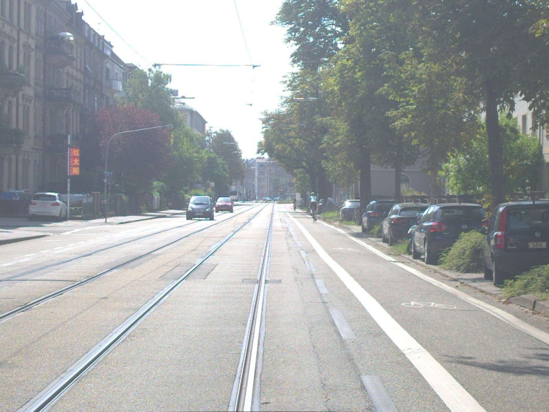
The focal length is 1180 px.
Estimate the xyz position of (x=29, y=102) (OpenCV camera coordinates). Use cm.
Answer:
(-1639, -686, 7837)

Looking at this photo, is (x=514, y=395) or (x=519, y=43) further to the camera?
(x=519, y=43)

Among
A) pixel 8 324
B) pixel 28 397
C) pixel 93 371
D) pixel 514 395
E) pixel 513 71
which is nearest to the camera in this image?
pixel 28 397

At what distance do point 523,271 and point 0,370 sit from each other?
12.8m

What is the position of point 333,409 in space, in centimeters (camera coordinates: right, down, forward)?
(43, 148, 866)

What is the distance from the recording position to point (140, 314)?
49.9 ft

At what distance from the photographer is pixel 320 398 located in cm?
913

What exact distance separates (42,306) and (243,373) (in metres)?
6.41

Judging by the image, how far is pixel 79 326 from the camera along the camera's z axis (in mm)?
13598

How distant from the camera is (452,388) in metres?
9.73

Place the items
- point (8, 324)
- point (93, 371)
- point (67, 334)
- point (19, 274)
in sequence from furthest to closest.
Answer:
1. point (19, 274)
2. point (8, 324)
3. point (67, 334)
4. point (93, 371)

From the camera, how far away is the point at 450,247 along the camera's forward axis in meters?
28.6

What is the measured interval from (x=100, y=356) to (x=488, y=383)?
3.65 meters

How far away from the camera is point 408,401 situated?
356 inches

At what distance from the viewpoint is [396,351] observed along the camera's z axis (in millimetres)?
12008

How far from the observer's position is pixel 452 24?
29130mm

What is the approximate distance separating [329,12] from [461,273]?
104ft

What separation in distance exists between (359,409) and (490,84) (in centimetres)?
2117

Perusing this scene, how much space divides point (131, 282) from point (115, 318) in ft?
18.8

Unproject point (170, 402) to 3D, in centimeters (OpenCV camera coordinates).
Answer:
(-79, 149, 897)

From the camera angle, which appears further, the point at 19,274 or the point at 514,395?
the point at 19,274

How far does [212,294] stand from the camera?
17.9 m
